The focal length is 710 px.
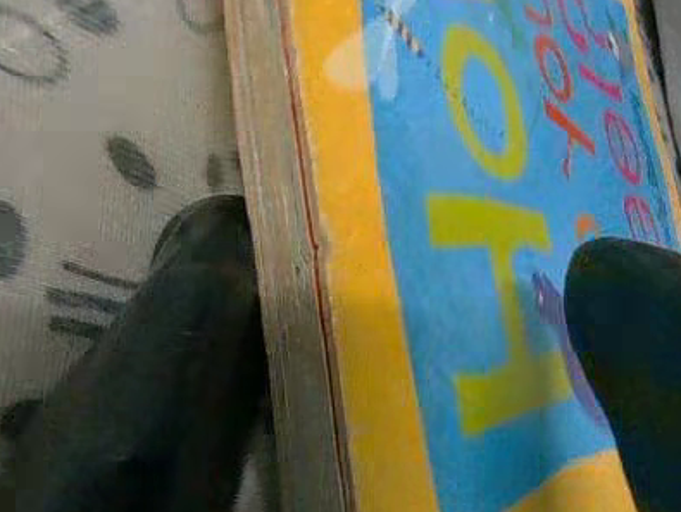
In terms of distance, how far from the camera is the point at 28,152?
83mm

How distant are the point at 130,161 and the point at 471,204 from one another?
0.185ft

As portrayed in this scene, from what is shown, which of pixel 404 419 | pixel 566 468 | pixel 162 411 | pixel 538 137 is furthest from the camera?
pixel 538 137

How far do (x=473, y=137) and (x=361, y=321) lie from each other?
51 millimetres

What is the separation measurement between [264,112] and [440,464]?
2.08 inches

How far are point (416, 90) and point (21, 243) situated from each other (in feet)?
0.21

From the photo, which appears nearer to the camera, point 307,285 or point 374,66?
point 307,285

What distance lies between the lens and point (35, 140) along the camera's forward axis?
0.08 m

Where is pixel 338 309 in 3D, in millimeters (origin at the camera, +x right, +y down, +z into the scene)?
(0, 7, 88)

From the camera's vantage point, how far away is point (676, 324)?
0.232 ft

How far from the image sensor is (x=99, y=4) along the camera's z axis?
0.307 ft

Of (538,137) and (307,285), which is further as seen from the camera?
(538,137)

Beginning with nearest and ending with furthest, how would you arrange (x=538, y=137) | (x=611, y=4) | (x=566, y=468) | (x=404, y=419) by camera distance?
(x=404, y=419) < (x=566, y=468) < (x=538, y=137) < (x=611, y=4)

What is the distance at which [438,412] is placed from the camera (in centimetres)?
9.6

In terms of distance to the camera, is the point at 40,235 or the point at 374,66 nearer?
the point at 40,235

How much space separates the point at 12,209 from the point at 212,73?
0.119 feet

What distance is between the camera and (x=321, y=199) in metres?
0.09

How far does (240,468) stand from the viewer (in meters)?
0.08

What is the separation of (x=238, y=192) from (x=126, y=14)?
0.095ft

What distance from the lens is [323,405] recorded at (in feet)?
0.28

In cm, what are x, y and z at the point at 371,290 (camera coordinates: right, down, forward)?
(0.4, 0.4, 9.2)

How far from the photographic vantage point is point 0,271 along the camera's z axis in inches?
3.07

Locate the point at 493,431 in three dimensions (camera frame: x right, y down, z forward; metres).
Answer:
(0.023, 0.026, 0.105)
